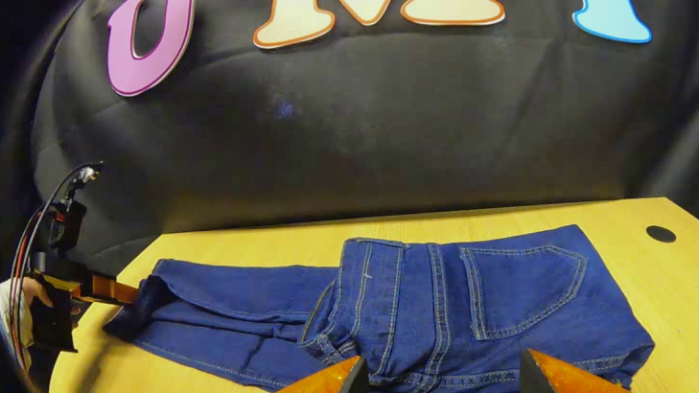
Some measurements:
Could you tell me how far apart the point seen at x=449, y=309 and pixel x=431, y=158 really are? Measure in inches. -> Approximately 11 in
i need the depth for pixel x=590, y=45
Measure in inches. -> Approximately 13 in
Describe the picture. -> A blue denim garment lies on a light wooden table in front of a black backdrop with colourful letters, with a robotic gripper at the left.
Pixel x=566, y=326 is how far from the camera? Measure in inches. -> Approximately 7 in
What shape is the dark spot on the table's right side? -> It looks oval.
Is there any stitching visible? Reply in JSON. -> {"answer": "yes"}
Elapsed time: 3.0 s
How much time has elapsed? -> 3.0 s have elapsed.
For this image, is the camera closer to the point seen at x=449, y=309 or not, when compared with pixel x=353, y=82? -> Yes
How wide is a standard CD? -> A standard CD is 12 cm across.
